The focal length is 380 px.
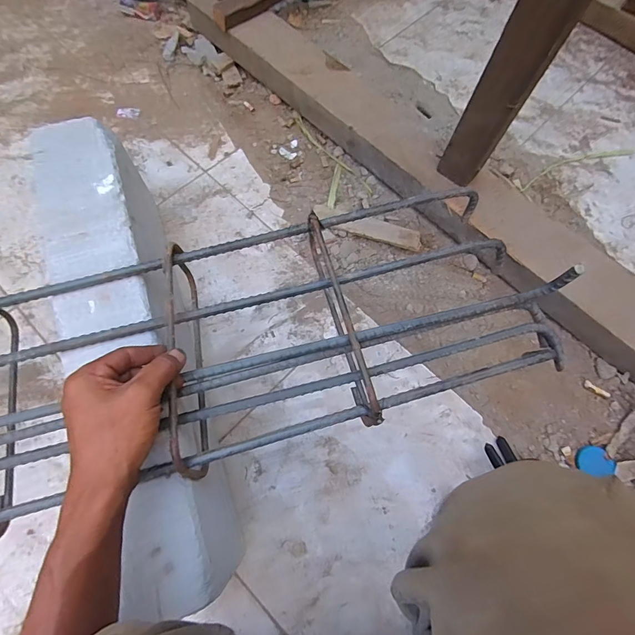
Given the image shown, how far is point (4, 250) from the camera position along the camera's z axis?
2.176ft

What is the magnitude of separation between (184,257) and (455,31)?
0.877 meters

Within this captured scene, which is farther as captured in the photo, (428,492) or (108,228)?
(428,492)

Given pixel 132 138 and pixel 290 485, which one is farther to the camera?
pixel 132 138

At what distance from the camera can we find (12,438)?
358 millimetres

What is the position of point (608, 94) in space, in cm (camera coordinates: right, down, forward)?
(62.3, -47.7, 80.6)

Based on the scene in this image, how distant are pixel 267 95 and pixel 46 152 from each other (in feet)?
1.604

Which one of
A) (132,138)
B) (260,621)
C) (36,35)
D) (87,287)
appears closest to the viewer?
(87,287)

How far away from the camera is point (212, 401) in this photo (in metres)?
0.568

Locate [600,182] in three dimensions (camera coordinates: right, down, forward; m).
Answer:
(0.551, -0.262, 0.733)

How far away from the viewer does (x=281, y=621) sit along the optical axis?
47.7cm

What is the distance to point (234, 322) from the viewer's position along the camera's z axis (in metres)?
0.624

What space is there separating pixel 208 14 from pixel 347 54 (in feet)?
0.992

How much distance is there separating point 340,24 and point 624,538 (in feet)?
3.482

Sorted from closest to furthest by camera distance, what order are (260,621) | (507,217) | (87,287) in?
(87,287)
(260,621)
(507,217)

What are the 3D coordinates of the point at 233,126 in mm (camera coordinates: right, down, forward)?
(-173, -393, 777)

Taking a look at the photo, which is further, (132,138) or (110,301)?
(132,138)

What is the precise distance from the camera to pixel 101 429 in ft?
0.934

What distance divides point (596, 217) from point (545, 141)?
19.0cm

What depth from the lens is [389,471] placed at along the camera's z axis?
54.8 cm

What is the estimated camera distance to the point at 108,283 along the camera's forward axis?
425 millimetres

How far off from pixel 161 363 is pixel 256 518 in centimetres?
30.6

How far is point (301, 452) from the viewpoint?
0.554m
